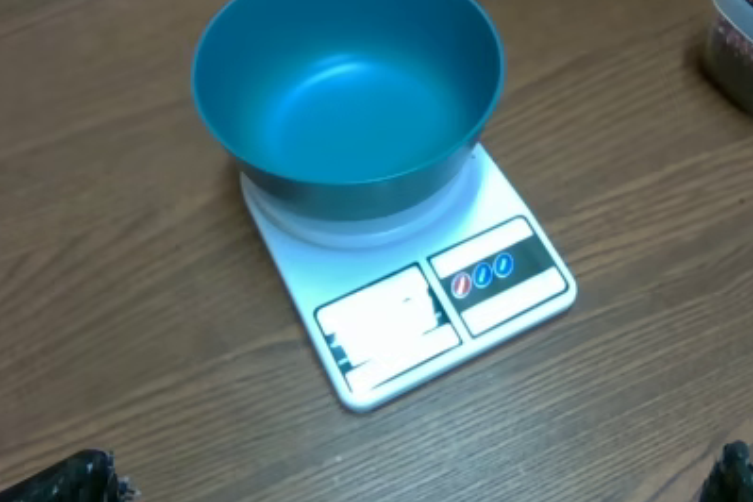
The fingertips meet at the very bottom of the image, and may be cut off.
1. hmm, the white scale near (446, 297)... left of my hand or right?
right
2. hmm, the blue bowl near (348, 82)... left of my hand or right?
left
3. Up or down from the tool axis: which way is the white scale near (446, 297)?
down
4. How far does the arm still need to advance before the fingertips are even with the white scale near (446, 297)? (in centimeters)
24.1
